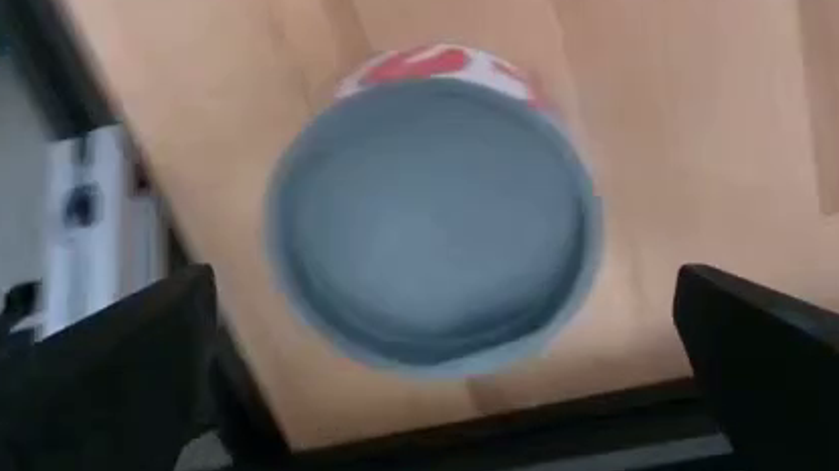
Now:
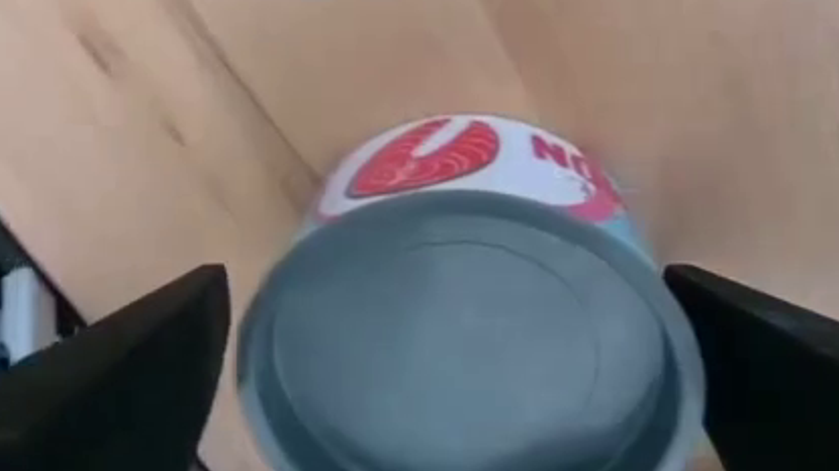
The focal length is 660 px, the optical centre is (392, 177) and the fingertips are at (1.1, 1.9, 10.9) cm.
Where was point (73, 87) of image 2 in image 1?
out of view
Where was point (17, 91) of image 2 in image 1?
out of view
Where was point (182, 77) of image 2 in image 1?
out of view
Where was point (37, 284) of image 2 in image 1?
[122, 146]
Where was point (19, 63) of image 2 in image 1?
out of view
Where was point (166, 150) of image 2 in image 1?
[265, 40]
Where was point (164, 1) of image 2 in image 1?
out of view
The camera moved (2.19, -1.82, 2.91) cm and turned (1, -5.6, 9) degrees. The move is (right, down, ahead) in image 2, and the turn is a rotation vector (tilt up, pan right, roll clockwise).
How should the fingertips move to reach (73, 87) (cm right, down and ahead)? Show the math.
In image 1: out of view, so can't triangulate
Depth by eye ≈ 11.1 cm
Right of the camera = (x - centre x) · depth / focal length = (73 - 392) · 11.1 / 660 = -5.4 cm
Down from the camera = (y - centre y) · depth / focal length = (87 - 177) · 11.1 / 660 = -1.5 cm
From the fingertips = (right, down, depth) - fingertips = (-5.4, -1.5, 11.1) - (1.1, 1.9, 10.9) = (-6.5, -3.4, 0.2) cm
Would closing now pinch that exact spot? no
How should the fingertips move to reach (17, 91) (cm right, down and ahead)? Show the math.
In image 1: out of view, so can't triangulate
Depth by eye ≈ 11.3 cm
Right of the camera = (x - centre x) · depth / focal length = (17 - 392) · 11.3 / 660 = -6.4 cm
Down from the camera = (y - centre y) · depth / focal length = (91 - 177) · 11.3 / 660 = -1.5 cm
From the fingertips = (right, down, depth) - fingertips = (-6.4, -1.5, 11.3) - (1.1, 1.9, 10.9) = (-7.5, -3.4, 0.4) cm
Would closing now pinch that exact spot? no
